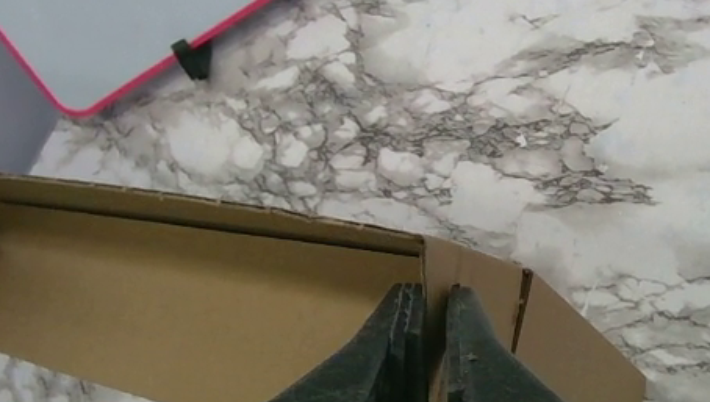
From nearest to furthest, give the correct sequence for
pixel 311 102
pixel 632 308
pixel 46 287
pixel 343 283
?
pixel 343 283
pixel 46 287
pixel 632 308
pixel 311 102

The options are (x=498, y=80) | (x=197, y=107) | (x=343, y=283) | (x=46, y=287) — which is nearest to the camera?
(x=343, y=283)

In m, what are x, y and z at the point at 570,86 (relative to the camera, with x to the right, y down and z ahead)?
(0.131, -0.070, 0.400)

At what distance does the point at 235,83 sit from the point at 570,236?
1.027 feet

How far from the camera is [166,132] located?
586mm

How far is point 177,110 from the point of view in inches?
23.20

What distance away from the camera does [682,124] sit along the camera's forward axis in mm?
353

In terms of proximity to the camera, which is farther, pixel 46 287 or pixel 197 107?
pixel 197 107

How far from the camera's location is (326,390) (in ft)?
0.293

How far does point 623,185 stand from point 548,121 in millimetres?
65

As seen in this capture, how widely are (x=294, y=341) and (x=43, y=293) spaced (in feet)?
0.403

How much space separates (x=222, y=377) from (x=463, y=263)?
0.098 meters

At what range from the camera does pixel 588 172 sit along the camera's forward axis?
37.3 cm

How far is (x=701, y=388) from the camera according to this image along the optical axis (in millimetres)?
299

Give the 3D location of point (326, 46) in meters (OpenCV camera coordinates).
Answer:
(-0.020, -0.117, 0.526)

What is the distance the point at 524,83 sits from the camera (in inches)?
16.48

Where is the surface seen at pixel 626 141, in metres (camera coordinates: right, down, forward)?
(0.153, -0.034, 0.367)

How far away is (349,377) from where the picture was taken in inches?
3.66

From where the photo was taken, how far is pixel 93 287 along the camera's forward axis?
10.44 inches

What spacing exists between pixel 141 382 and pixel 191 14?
389 mm

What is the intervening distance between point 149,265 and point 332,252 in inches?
3.04

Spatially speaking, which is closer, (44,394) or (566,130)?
(566,130)
